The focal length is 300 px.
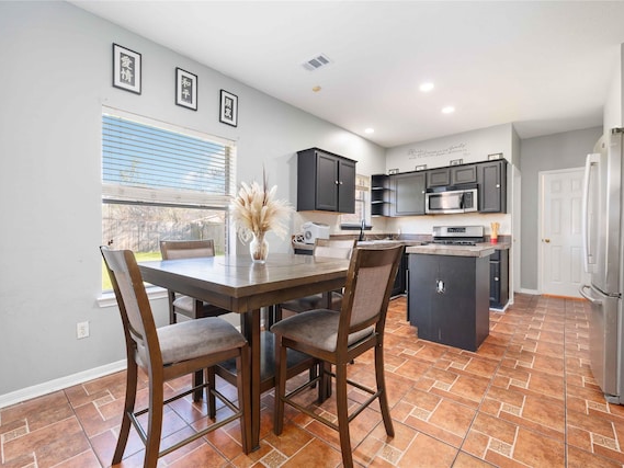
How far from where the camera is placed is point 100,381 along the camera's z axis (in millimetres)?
2245

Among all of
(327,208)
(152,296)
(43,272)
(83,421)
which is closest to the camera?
(83,421)

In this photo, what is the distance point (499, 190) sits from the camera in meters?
4.51

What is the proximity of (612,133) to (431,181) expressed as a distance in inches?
131

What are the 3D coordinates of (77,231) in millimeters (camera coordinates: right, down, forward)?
(-1761, -17, 2279)

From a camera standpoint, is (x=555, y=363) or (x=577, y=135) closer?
(x=555, y=363)

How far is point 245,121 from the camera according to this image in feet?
11.3

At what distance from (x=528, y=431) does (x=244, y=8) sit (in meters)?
3.31

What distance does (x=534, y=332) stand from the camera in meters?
3.26

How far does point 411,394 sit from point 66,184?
2863 mm

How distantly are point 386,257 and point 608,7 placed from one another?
2.73 metres

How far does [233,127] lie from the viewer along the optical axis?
3.32 m

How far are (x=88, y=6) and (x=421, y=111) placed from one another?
3.73 m

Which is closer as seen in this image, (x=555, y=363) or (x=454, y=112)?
(x=555, y=363)

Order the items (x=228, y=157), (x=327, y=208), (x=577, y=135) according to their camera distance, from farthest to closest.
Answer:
(x=577, y=135), (x=327, y=208), (x=228, y=157)

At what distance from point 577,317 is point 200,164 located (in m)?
4.88

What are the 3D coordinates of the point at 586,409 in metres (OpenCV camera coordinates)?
(1.68, 1.08, 1.86)

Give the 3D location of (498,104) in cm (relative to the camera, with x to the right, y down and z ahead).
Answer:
(245, -170, 398)

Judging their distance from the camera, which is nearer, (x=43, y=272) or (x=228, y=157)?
(x=43, y=272)

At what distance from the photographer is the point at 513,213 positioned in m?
4.80

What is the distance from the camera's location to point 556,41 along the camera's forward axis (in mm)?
2664

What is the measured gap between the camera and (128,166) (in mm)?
2624

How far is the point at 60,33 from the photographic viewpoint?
2199 mm
